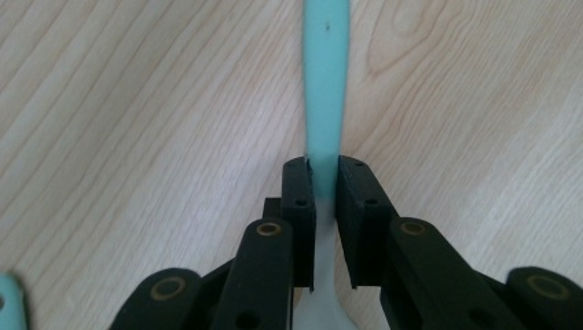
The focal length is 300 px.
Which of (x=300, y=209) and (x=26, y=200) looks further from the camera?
(x=26, y=200)

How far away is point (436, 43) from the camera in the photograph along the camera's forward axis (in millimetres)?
118

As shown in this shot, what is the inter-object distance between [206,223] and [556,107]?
14.2cm

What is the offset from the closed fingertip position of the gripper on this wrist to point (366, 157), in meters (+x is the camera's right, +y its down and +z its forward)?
(0.019, -0.010, 0.001)

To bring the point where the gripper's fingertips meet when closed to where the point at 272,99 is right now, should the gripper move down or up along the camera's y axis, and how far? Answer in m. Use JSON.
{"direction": "up", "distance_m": 0.033}

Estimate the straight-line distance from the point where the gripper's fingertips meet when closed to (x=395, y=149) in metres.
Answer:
0.03

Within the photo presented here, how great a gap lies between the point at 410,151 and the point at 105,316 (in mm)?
131

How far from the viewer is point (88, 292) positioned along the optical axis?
4.37 inches

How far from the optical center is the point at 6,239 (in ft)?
0.37

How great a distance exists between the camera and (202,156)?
11.4 cm

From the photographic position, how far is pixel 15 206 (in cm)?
11.3

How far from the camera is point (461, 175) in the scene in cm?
11.4

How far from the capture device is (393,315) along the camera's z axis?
6.9cm

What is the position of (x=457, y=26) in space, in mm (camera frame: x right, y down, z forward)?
(66, -55, 118)

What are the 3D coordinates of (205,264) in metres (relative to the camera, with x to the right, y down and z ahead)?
(-0.032, 0.037, 0.111)

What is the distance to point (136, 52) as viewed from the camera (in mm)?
117

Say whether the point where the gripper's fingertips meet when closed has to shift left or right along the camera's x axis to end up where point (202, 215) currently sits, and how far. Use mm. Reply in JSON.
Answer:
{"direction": "left", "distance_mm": 43}

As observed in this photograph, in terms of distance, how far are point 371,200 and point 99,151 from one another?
0.339 feet

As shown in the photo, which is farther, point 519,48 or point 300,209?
point 519,48

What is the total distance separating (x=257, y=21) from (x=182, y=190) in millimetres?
72

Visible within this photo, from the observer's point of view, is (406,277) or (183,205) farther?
(183,205)

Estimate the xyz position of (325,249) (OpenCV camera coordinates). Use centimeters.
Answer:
(1.1, 2.7, 9.6)

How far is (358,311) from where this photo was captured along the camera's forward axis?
101mm

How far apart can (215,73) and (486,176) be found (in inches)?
4.41

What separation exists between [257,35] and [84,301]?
0.398ft
